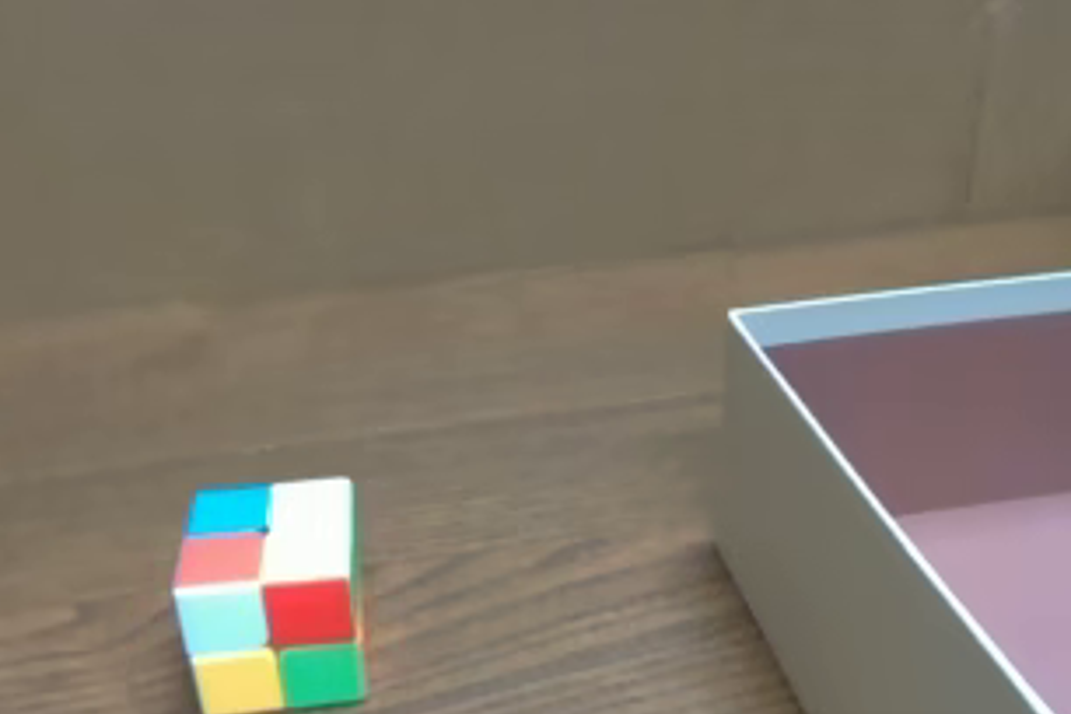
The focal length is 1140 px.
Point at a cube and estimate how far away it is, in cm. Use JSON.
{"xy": [264, 582], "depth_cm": 31.6}
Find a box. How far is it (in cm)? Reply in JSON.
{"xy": [1044, 442], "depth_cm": 41.1}
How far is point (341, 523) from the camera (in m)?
0.338
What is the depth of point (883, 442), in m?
0.398
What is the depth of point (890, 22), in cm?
59.6
